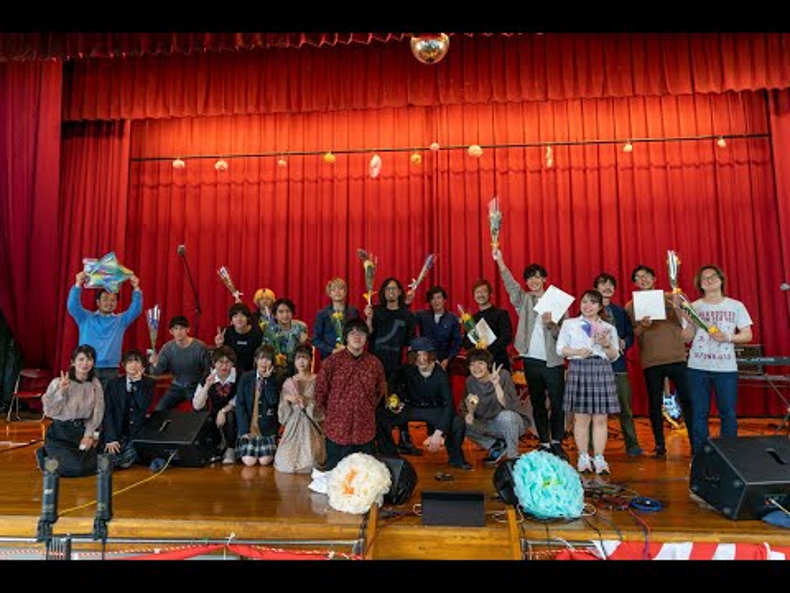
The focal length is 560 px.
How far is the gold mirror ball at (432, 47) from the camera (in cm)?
397.0
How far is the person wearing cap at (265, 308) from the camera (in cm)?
449.6
